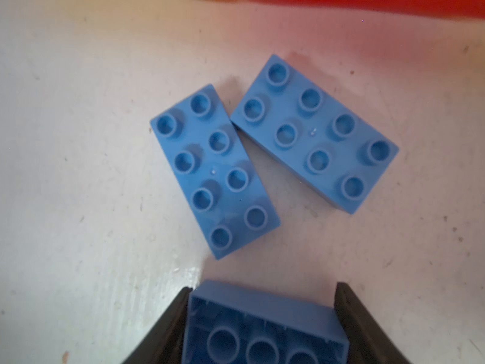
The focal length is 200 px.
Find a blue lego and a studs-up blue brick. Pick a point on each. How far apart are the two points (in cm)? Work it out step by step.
Blue lego: at (229, 338), depth ≈ 8.1 cm
Studs-up blue brick: at (230, 205), depth ≈ 8.5 cm
Offset in the image plane ≈ 4.9 cm
Depth offset = 8.5 - 8.1 = 0.4 cm
Total distance = √(offset in the image plane² + depth offset²) = √(4.9² + 0.4²) = 4.9 cm
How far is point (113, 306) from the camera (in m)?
0.108
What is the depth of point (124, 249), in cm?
10.8
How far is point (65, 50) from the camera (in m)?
0.110
